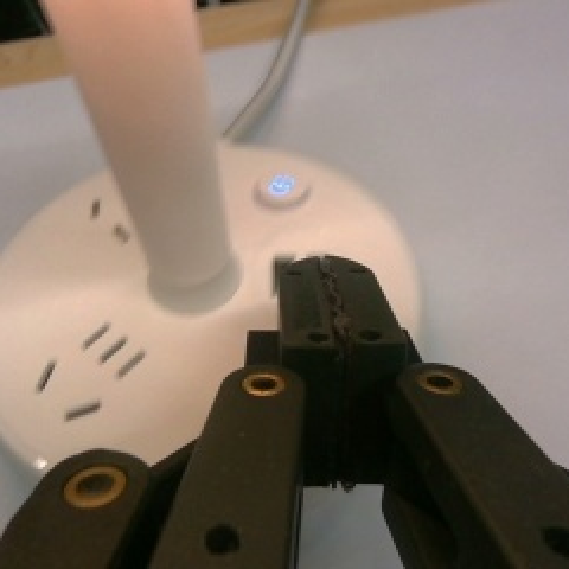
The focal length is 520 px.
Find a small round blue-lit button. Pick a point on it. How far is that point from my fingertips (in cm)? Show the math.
Where the fingertips would meet: at (316, 318), depth ≈ 11.4 cm
Small round blue-lit button: at (280, 188), depth ≈ 15.4 cm
Forward = object depth - fingertip depth = 15.4 - 11.4 = 4.0 cm
Right of the fingertips ≈ -0.7 cm
Down from the fingertips ≈ -3.6 cm
Distance = sqrt(forward^2 + right^2 + down^2) = sqrt(4.0^2 + (-0.7)^2 + (-3.6)^2) = 5.4 cm
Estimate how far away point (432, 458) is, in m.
0.063
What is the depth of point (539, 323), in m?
0.158
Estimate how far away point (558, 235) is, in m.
0.181
